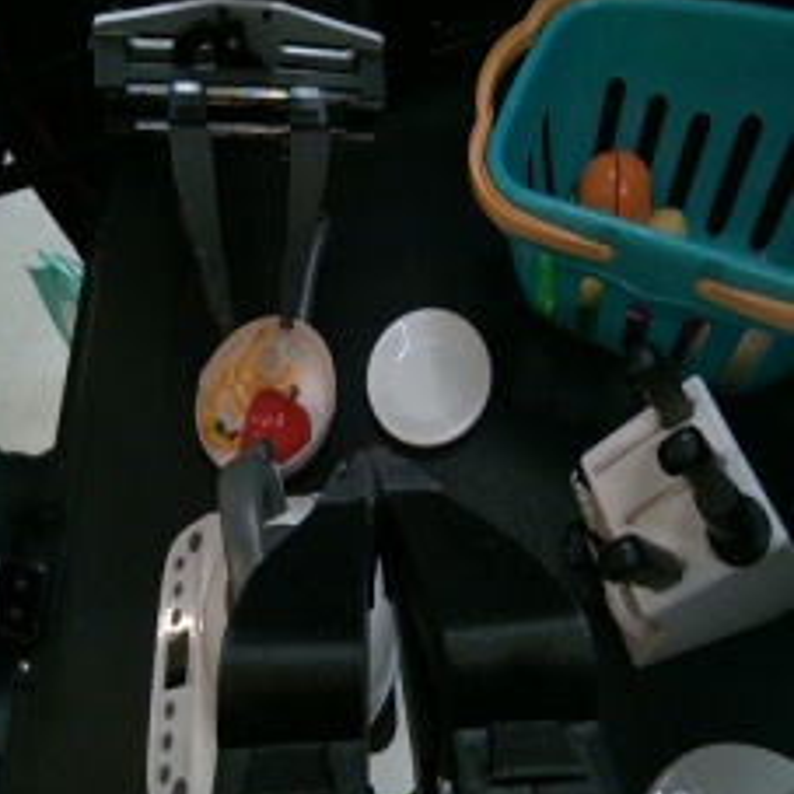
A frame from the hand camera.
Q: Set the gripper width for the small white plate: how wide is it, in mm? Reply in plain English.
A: From the image, the width of the small white plate is estimated at 100 mm.
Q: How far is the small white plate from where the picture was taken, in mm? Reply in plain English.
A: The picture puts the small white plate at a depth of 461 mm.
